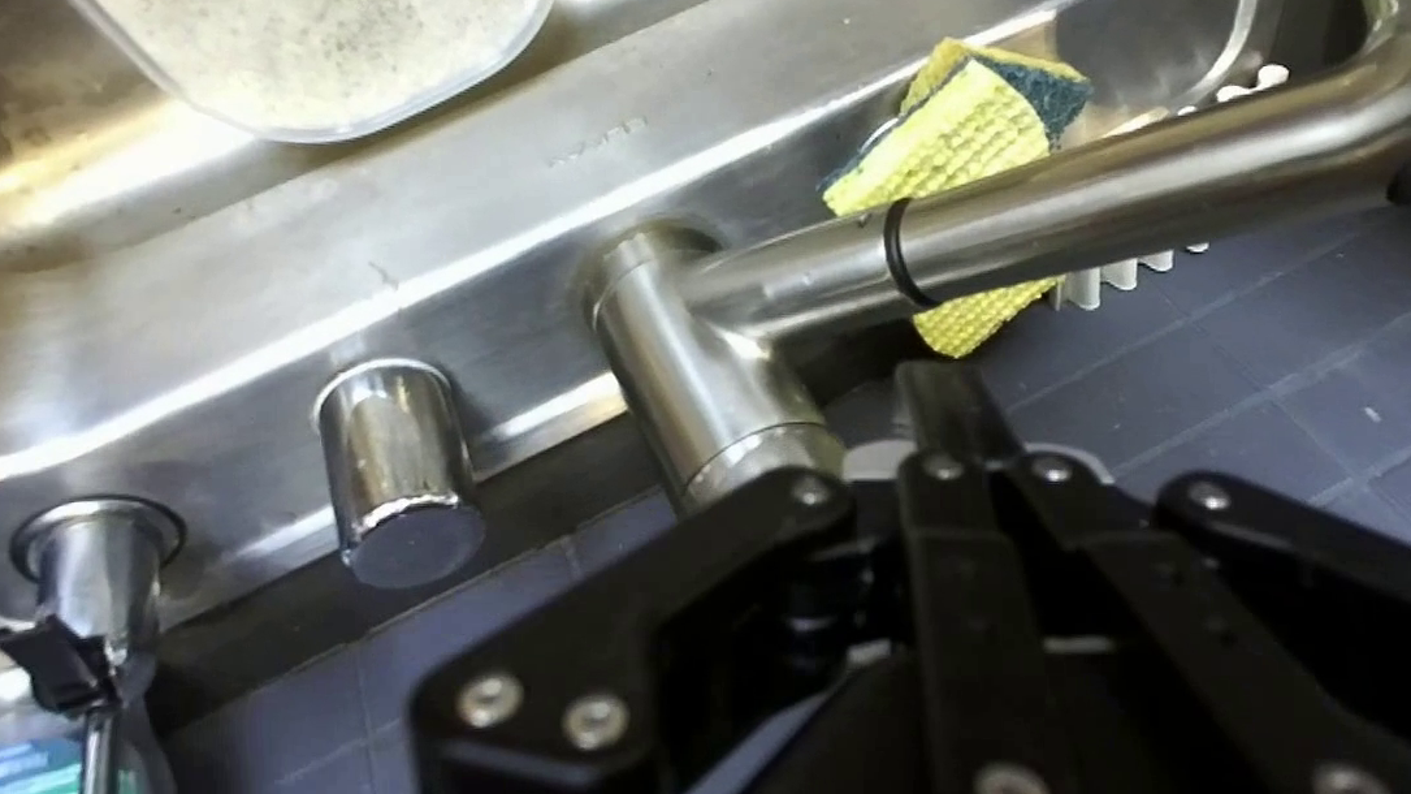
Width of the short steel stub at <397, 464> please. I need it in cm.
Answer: From the image, the width of the short steel stub at <397, 464> is estimated at 4 cm.
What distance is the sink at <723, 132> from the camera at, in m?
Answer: Seen from the camera, the sink at <723, 132> lies at a depth of 0.33 m.
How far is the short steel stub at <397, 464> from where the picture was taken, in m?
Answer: In this image, the depth of the short steel stub at <397, 464> is roughly 0.29 m.
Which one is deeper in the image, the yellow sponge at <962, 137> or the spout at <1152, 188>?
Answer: Between the spout at <1152, 188> and the yellow sponge at <962, 137>, the more distant from the lens is the yellow sponge.
